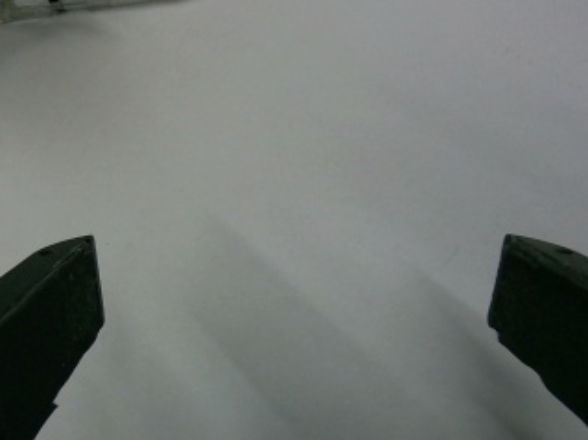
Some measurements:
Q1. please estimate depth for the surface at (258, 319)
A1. ~12 centimeters.

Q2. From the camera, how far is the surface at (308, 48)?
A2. ~18 centimeters.

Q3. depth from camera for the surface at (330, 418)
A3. ~11 centimeters.

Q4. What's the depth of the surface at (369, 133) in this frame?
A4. ~15 centimeters.

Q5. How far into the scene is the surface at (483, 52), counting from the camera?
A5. ~16 centimeters.

